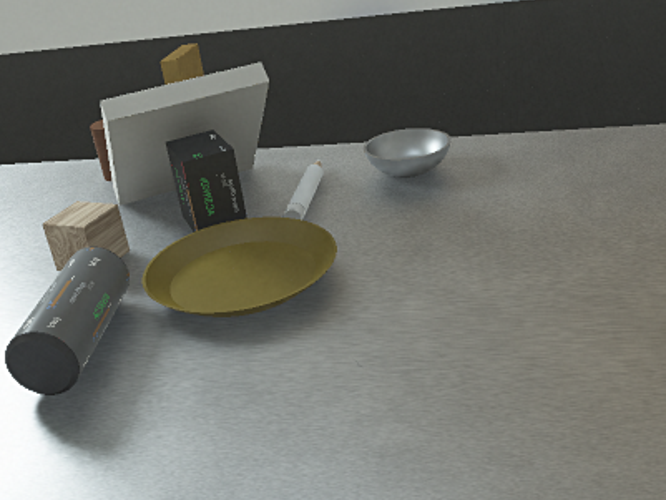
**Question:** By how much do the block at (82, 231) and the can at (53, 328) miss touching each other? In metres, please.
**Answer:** 0.045

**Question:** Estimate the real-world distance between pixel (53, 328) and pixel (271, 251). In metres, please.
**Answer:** 0.221

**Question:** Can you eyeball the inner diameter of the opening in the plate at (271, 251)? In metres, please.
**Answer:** 0.159

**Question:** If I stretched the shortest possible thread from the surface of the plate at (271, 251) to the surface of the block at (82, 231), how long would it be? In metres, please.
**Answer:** 0.058

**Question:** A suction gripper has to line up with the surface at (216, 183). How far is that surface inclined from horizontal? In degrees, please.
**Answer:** 90

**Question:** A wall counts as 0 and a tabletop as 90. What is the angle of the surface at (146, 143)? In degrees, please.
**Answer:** 43

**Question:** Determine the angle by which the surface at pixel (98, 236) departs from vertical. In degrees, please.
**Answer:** 0

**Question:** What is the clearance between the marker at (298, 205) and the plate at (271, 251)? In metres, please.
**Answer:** 0.017

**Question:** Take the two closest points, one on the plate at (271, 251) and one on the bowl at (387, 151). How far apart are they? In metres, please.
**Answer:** 0.125

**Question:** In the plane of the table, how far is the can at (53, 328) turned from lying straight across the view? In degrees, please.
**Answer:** 87

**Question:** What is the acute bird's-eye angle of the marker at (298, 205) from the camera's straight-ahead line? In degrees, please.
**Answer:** 13

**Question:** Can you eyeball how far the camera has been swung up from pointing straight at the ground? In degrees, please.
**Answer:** 63

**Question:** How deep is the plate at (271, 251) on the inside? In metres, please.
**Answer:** 0.015

